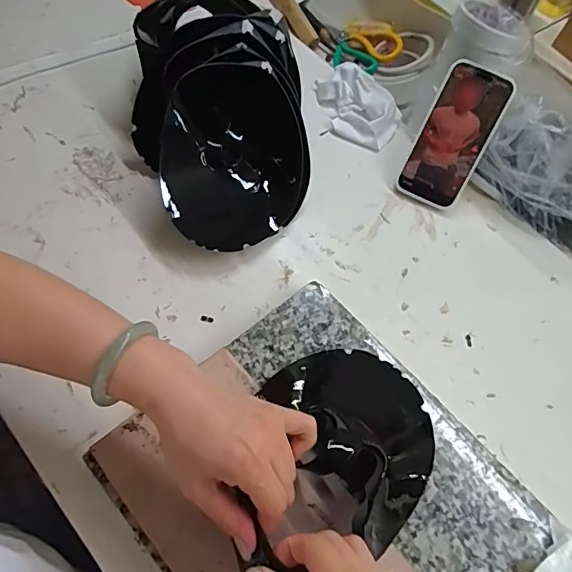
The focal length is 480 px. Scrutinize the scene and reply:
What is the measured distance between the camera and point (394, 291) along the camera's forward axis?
1.799ft

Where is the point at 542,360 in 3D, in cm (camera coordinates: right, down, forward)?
(28.3, 8.3, 53.3)

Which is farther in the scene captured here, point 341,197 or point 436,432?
point 341,197

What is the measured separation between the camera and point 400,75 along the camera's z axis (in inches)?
27.77

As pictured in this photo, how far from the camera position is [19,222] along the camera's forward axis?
0.52 metres

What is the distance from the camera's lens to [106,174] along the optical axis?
574 millimetres

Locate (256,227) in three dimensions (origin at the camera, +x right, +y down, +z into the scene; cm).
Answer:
(-3.2, -6.3, 52.0)

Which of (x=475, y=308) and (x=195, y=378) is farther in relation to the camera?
(x=475, y=308)

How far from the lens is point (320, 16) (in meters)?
0.89

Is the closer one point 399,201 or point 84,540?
point 84,540

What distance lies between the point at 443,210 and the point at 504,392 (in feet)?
0.78

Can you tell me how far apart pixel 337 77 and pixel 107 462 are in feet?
1.87

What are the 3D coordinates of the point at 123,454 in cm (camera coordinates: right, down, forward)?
(-13.7, 14.2, 39.9)

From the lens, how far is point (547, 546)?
0.41 m

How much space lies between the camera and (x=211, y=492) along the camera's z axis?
0.31 m

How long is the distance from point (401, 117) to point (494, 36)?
15.5 cm

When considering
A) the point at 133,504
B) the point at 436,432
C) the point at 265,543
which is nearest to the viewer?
the point at 265,543

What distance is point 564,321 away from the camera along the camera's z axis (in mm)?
560

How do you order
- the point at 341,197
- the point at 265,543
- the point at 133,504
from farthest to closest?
the point at 341,197 → the point at 133,504 → the point at 265,543

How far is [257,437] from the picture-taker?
31.5 cm

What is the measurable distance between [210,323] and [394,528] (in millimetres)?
257

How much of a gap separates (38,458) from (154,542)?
131mm

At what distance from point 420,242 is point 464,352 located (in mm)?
146
